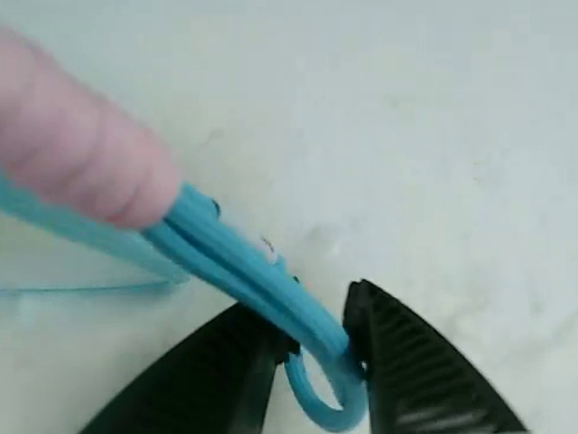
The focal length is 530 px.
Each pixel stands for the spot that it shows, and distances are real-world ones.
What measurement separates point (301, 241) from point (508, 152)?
98mm

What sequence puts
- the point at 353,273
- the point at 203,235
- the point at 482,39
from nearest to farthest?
1. the point at 203,235
2. the point at 353,273
3. the point at 482,39

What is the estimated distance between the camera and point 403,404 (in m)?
0.09

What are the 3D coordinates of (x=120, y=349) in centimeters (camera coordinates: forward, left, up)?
(19.0, 5.8, -4.6)

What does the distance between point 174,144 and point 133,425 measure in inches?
6.47

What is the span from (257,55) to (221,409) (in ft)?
0.67

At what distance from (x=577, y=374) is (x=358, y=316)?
0.322ft

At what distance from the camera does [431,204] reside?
210 mm

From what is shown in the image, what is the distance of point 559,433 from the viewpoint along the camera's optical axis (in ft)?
0.53

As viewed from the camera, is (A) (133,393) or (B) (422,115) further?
(B) (422,115)

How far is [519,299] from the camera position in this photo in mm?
186

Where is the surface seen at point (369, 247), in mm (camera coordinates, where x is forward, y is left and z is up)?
(202, -31, -12)

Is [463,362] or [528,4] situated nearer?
[463,362]

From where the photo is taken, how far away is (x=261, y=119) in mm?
240

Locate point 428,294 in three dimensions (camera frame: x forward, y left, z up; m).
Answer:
(0.190, -0.051, -0.028)

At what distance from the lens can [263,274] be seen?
0.314 ft

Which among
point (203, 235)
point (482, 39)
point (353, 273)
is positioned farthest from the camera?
point (482, 39)

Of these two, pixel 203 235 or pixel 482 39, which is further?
pixel 482 39

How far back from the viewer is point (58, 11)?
287 millimetres

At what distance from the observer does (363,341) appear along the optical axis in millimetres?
115

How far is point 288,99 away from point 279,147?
28mm

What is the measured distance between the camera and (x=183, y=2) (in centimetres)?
28.4

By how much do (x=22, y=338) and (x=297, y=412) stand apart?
10.1cm
